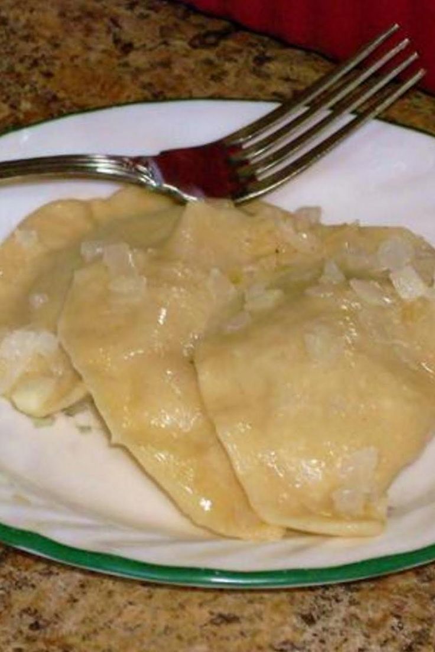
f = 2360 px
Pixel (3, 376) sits 60.5 cm from the camera.
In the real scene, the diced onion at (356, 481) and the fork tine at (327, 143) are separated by 12.9 cm, point to point.
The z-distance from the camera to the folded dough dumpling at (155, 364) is 59.1 cm.
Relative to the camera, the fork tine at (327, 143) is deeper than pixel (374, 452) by 9.1 cm.
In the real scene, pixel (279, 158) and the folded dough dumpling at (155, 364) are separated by 9.8 cm, point to point.
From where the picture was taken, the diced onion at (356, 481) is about 57.3 cm away.
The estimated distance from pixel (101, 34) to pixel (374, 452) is 26.8 cm.
